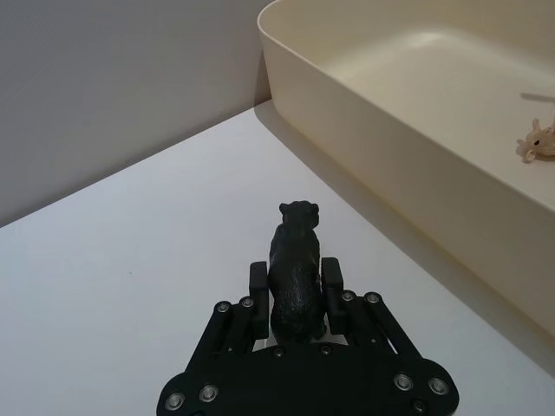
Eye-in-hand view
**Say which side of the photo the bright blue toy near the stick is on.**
The toy near the stick is on the right side, but it is pinkish-beige rather than bright blue.

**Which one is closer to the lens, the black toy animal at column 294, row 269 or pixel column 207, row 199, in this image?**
Pretty sure it's the black toy animal at column 294, row 269.

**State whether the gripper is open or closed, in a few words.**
Closed around a toy animal

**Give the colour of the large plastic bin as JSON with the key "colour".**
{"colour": "cream"}

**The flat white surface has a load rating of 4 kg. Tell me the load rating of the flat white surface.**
The flat white surface has a load rating of 4 kg.

